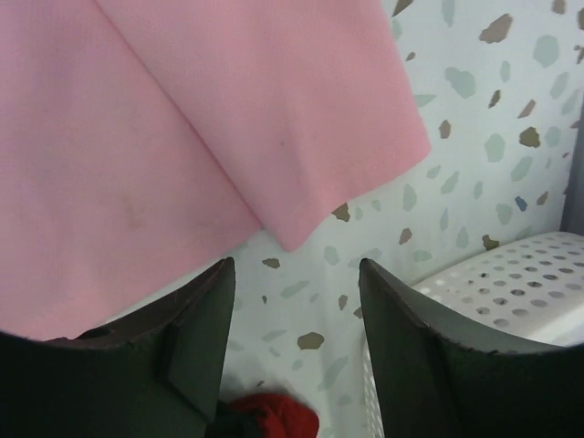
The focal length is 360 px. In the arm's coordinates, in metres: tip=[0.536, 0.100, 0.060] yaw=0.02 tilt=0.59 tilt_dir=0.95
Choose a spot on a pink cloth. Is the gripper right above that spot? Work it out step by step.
Pink cloth: pixel (171, 127)
Spot straight below the gripper: (265, 228)
Gap right in the picture: about -0.040 m
Gap up in the picture: about 0.053 m
Picture right, in the arm's axes = (cos(yaw), sin(yaw)) = (cos(0.02), sin(0.02)) = (1.000, 0.020)
Picture up, in the arm's axes = (-sin(yaw), cos(yaw)) = (-0.020, 1.000)
Move = gap right * picture right + gap up * picture up = -0.040 * (1.000, 0.020) + 0.053 * (-0.020, 1.000) = (-0.041, 0.052) m
Target = tip + move = (0.536, 0.100) + (-0.041, 0.052) = (0.495, 0.152) m
Length of the move = sqrt((-0.041)^2 + 0.052^2) = 0.066 m
Lined up (within 0.02 m)? 0.066 >= 0.02, so no
